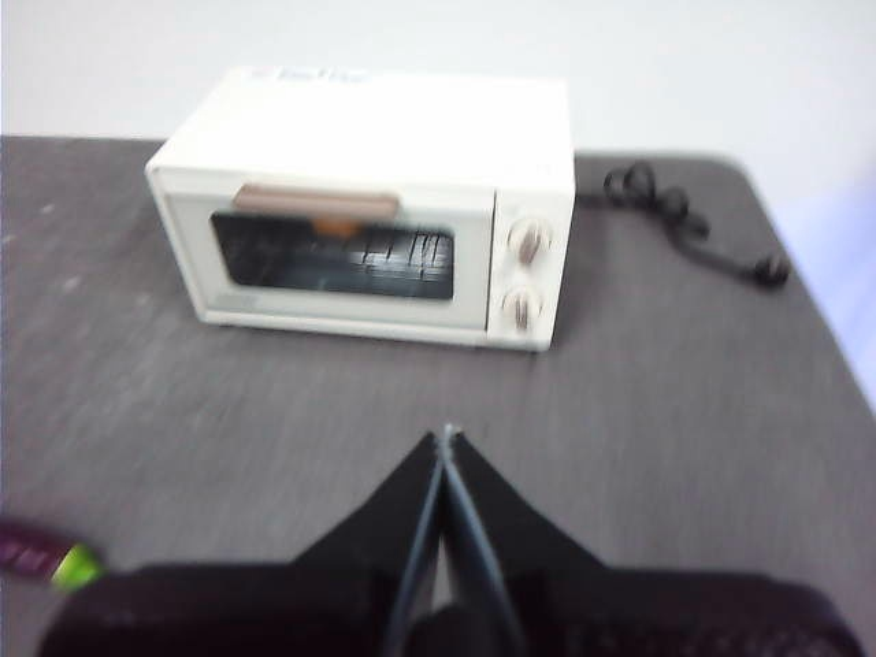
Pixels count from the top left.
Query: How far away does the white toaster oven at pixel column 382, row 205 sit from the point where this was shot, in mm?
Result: 506 mm.
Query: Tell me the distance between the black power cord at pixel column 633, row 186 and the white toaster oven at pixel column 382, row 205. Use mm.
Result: 458 mm.
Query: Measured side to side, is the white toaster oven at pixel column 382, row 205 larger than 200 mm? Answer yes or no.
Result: Yes.
